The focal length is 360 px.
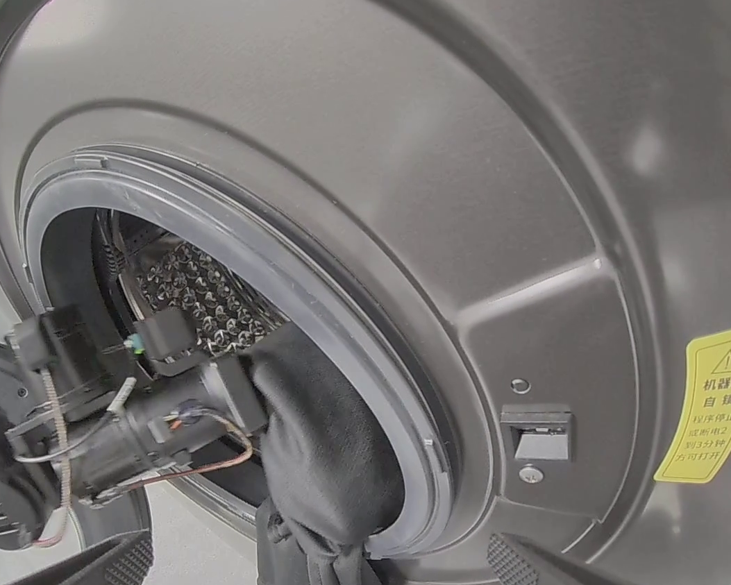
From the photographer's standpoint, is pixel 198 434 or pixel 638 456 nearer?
pixel 638 456

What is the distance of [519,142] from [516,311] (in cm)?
4.0

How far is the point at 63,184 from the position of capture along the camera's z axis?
121 mm

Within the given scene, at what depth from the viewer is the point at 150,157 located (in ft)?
0.341

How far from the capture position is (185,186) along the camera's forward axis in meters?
0.102

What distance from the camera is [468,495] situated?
136mm

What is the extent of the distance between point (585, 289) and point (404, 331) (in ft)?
0.165

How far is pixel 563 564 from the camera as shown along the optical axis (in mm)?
65

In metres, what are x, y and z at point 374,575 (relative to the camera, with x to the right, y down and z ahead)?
(0.013, 0.213, 0.224)

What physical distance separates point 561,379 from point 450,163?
0.061m

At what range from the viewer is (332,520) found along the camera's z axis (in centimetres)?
18.0

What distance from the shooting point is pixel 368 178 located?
8.4 cm

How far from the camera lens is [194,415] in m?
0.191

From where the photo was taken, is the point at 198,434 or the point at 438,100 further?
the point at 198,434

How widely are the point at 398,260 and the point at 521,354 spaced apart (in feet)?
0.132

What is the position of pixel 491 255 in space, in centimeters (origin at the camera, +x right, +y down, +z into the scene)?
(2.8, -0.9, 8.1)

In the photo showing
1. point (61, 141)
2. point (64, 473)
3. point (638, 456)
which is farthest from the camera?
point (64, 473)

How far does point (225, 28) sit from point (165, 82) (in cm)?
2.8

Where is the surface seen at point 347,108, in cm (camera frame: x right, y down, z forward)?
(-0.3, -3.9, 7.5)

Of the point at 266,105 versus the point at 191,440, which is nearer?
the point at 266,105

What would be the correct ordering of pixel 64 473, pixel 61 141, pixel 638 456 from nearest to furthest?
pixel 638 456, pixel 61 141, pixel 64 473

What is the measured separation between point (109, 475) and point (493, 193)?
9.92 inches

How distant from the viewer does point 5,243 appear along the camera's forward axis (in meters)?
0.198
